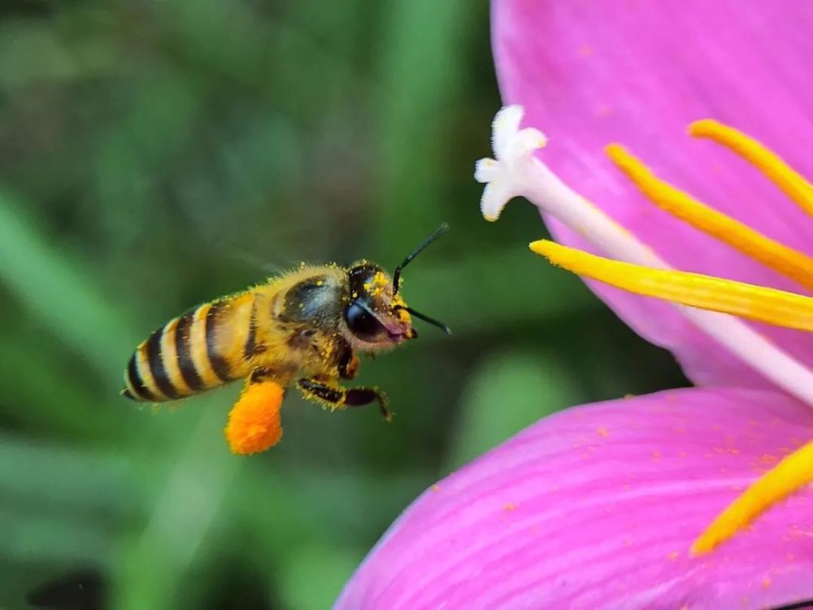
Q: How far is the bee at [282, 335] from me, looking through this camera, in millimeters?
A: 58
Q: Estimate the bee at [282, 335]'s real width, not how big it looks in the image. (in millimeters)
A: 4
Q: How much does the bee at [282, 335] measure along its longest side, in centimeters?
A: 1.2
